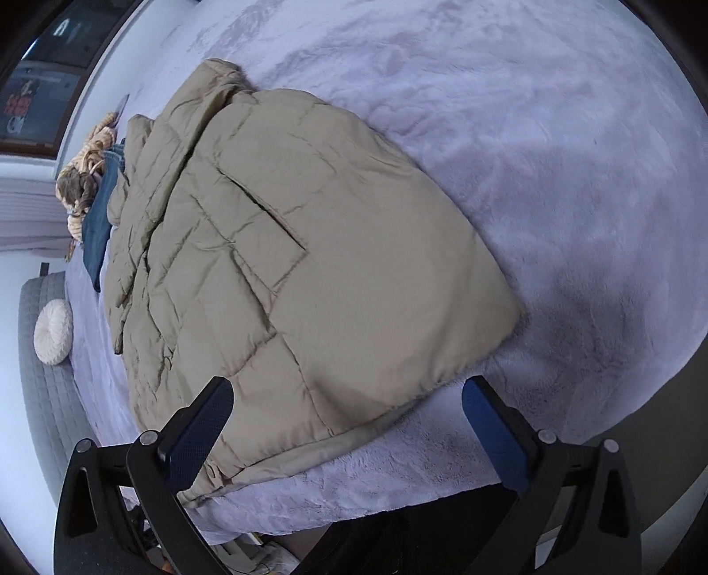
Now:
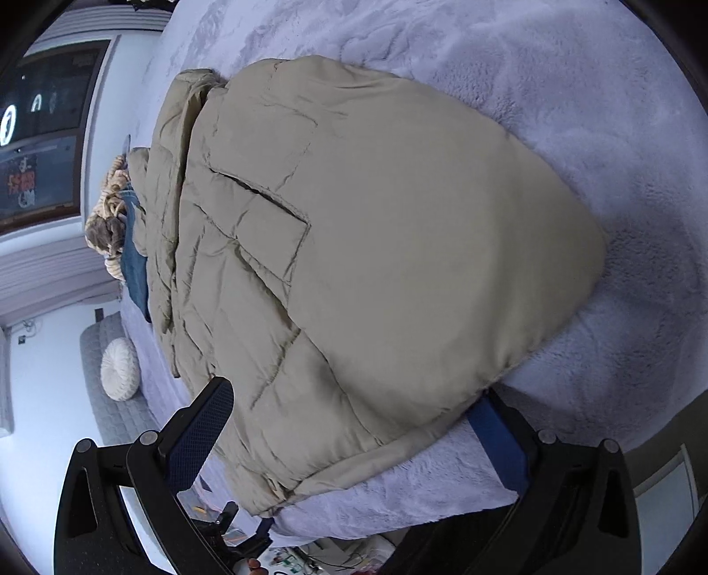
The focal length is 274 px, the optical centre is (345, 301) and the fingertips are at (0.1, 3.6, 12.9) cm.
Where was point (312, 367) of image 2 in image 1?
[282, 365]
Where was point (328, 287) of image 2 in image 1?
[312, 305]
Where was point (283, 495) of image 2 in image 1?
[221, 482]
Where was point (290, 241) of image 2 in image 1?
[287, 261]
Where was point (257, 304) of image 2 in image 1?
[241, 304]
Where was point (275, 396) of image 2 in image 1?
[238, 386]
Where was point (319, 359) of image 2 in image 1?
[290, 360]
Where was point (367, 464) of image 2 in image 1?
[315, 453]
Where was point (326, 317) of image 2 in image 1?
[305, 328]
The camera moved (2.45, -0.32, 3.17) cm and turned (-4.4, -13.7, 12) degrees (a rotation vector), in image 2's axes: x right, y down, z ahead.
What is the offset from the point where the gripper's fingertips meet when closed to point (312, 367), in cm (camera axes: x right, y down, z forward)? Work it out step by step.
Match in image 1: (282, 365)
Lens distortion: small
Without the rotation = (282, 365) rotated by (4.4, 13.7, -12) degrees = (361, 347)
Parallax in x = 361 - 312 = 49 px
Pixels from centre = 361 - 345 = 16 px
Depth = (focal length · move right - pixels from centre · move ahead) / parallax = (274 · 2.45 - 16 · 3.17) / 49 = (671.3 - 50.72) / 49 = 620.58 / 49 = 12.7 cm
Right of the camera = (x - centre x) · depth / focal length = (312 - 345) · 12.7 / 274 = -1.5 cm
Down from the camera = (y - centre y) · depth / focal length = (367 - 301) · 12.7 / 274 = 3.1 cm
From the fingertips = (right, down, depth) - fingertips = (-1.5, 3.1, 12.7) - (0.1, 3.6, 12.9) = (-1.6, -0.5, -0.2) cm
Would the fingertips close on that exact spot? yes
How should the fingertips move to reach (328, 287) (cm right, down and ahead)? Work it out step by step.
Match in image 1: (312, 305)
Lens distortion: small
Without the rotation = (312, 305) rotated by (4.4, 13.7, -12) degrees = (377, 284)
Parallax in x = 377 - 328 = 49 px
Pixels from centre = 377 - 345 = 32 px
Depth = (focal length · move right - pixels from centre · move ahead) / parallax = (274 · 2.45 - 32 · 3.17) / 49 = (671.3 - 101.44) / 49 = 569.86 / 49 = 11.6 cm
Right of the camera = (x - centre x) · depth / focal length = (328 - 345) · 11.6 / 274 = -0.7 cm
Down from the camera = (y - centre y) · depth / focal length = (287 - 301) · 11.6 / 274 = -0.6 cm
From the fingertips = (right, down, depth) - fingertips = (-0.7, -0.6, 11.6) - (0.1, 3.6, 12.9) = (-0.8, -4.2, -1.3) cm
Would the fingertips close on that exact spot? no
